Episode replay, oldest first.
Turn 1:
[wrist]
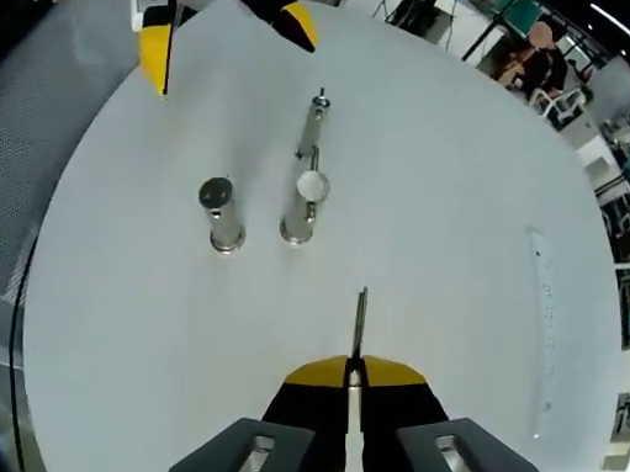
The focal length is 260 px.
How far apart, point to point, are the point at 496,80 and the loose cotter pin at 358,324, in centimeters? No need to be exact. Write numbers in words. two hundred twenty-nine centimetres
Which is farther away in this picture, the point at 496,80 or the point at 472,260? the point at 496,80
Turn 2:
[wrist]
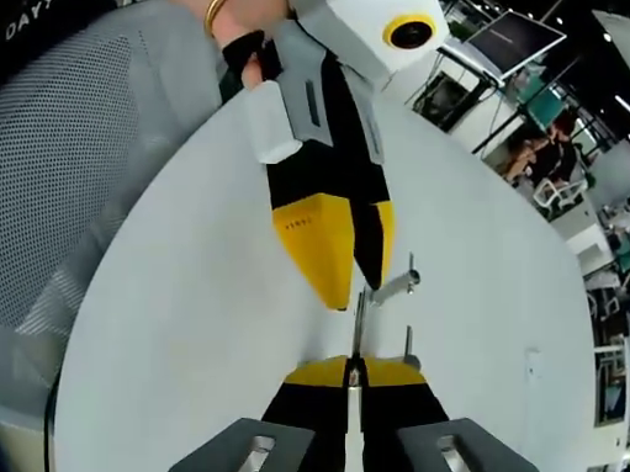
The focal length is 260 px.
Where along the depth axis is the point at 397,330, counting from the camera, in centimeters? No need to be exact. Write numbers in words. twenty-four centimetres
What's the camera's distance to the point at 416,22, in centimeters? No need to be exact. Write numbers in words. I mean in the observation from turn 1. one hundred fifty-eight centimetres
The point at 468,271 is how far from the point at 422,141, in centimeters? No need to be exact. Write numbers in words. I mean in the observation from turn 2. twenty-six centimetres
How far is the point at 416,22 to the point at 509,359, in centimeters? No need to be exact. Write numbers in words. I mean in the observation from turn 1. two hundred fifty-one centimetres
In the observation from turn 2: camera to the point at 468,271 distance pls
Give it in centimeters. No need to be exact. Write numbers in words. thirty-two centimetres
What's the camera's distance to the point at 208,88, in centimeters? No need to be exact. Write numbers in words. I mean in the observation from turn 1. twenty-three centimetres
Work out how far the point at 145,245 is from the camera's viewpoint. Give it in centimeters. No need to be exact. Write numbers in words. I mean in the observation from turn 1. seventeen centimetres
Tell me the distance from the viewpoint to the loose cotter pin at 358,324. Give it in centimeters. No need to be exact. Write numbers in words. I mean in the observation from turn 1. eighteen centimetres
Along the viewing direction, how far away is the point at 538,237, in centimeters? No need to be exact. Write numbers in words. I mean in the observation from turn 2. forty-nine centimetres
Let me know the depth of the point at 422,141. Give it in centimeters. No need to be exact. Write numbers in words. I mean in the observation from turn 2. forty-four centimetres
